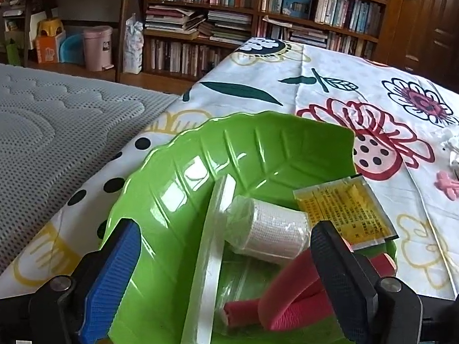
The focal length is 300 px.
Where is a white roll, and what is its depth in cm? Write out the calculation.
Position in the image: (262, 230)
Edges: (259, 259), (274, 204)
Apparent size = sqrt((274 - 259)**2 + (259 - 204)**2) = 57 px
Actual size ~ 3.5 cm
Depth = focal length * actual size / apparent size = 300 * 3.5 / 57 = 18.4 cm
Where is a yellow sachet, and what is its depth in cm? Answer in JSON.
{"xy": [349, 204], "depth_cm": 20.1}
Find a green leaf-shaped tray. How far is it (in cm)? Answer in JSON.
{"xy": [273, 153], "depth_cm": 27.0}
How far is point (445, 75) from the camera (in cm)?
169.3
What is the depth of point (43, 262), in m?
0.170
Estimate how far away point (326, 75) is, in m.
0.465
